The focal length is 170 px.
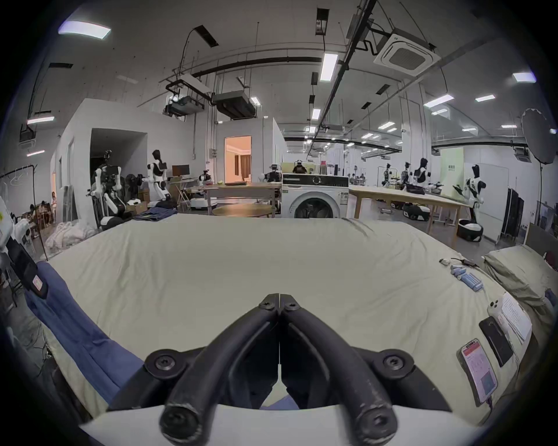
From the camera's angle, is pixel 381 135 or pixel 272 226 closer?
pixel 272 226

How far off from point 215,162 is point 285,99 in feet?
16.901

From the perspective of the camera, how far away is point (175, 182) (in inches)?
158.69

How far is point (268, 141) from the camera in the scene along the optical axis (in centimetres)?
580.0

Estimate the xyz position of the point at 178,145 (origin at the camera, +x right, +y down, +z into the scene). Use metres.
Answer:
(-3.532, -2.748, 4.709)

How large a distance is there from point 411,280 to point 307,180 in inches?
44.29

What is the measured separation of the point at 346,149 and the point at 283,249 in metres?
8.129

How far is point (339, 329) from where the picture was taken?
25.6 cm

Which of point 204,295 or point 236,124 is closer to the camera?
point 204,295

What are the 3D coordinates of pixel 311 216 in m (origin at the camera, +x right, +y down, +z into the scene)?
(0.298, -0.059, 1.469)

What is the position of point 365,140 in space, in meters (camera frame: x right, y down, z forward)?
(4.438, -4.241, 7.017)

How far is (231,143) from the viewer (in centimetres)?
637.3

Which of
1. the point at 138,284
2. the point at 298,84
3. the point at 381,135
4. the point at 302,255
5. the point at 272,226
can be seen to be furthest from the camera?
the point at 381,135

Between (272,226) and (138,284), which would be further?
(272,226)

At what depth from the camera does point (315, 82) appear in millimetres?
5443

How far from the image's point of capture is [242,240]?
66.9 centimetres

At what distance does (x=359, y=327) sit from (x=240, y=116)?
679.6 centimetres

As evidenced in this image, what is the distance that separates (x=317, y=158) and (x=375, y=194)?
7.096 metres

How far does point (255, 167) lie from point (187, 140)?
2894 mm

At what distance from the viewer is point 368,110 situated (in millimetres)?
6927

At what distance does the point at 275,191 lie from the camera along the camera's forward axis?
1.633m

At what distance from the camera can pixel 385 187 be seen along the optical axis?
5434 mm

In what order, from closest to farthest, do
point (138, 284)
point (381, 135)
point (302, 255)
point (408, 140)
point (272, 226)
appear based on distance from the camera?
point (138, 284)
point (302, 255)
point (272, 226)
point (408, 140)
point (381, 135)
